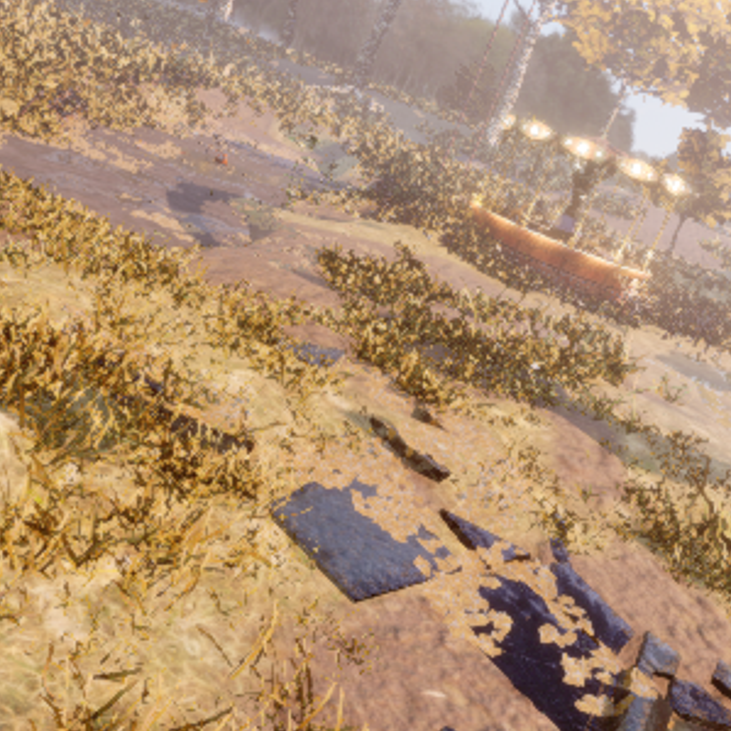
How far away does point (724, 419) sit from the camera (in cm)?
1786

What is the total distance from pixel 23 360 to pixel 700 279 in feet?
125

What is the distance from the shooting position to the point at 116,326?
9.04m

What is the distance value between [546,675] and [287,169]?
2983cm

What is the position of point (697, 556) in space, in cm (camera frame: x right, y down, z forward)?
(417, 232, 984)

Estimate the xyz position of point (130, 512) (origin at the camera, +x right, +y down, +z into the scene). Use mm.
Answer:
(-1960, 1193, 6877)

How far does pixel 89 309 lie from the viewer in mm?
8926

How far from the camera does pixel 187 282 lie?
1092 centimetres

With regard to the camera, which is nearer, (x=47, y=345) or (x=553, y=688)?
(x=553, y=688)

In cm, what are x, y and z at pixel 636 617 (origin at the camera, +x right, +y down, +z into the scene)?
(283, 256, 828)

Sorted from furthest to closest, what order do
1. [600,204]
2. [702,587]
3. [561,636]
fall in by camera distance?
1. [600,204]
2. [702,587]
3. [561,636]

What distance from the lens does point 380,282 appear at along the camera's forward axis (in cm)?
1643

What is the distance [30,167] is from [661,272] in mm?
30990

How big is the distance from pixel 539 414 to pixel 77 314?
7274 mm

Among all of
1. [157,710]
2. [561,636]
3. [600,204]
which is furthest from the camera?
[600,204]

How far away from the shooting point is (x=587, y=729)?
6.32 meters

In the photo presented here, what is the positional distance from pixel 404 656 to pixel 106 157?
18.8m

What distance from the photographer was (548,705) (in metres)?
6.45

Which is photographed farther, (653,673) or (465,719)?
(653,673)

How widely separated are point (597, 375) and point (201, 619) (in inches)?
455

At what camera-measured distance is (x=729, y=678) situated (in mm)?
7557

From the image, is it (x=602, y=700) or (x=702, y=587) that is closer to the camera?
(x=602, y=700)

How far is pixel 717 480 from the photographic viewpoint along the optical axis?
1261cm
